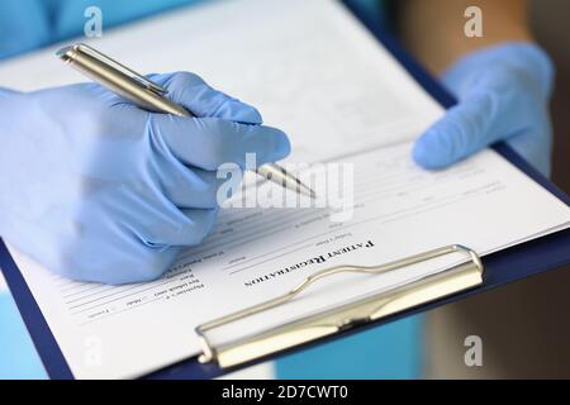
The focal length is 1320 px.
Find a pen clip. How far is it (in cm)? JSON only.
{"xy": [122, 68], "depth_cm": 54.3}
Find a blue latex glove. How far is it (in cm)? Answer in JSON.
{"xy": [494, 108], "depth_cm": 65.3}
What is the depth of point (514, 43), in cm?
73.6
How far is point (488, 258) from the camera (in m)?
0.563
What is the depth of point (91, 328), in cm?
53.5
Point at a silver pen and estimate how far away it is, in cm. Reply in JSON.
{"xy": [152, 99], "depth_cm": 54.7}
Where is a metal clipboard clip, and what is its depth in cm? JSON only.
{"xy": [342, 313], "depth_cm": 53.0}
